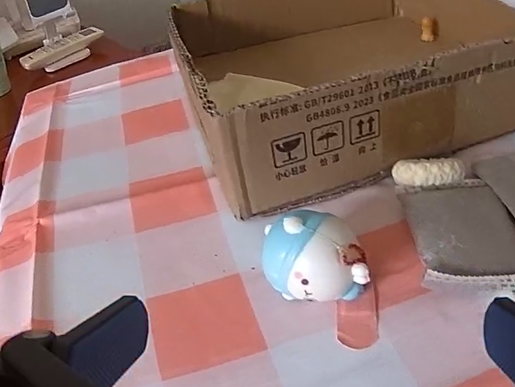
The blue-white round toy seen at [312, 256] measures 4.8 cm across.
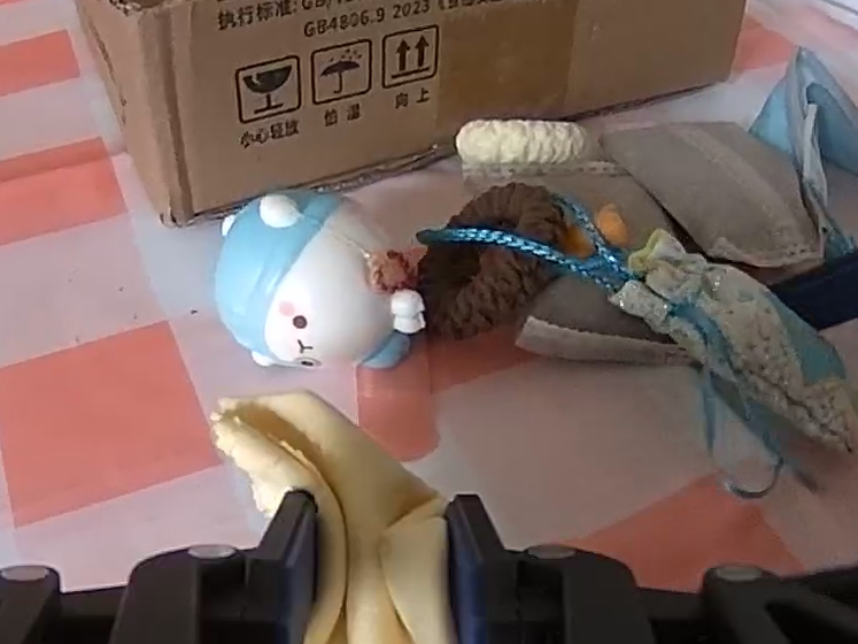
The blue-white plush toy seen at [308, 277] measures 4.4 cm across.
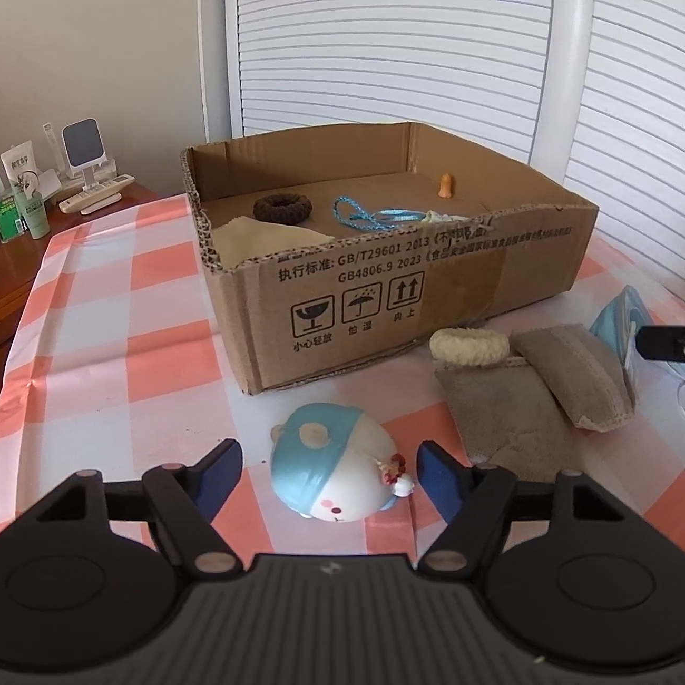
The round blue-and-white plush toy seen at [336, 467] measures 4.4 cm across.
